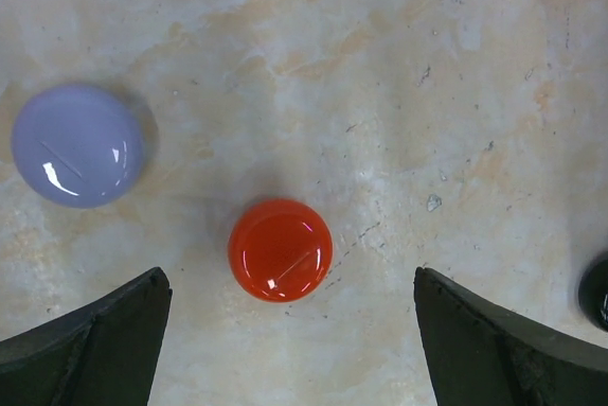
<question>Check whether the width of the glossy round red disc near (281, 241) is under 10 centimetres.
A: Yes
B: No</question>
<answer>A</answer>
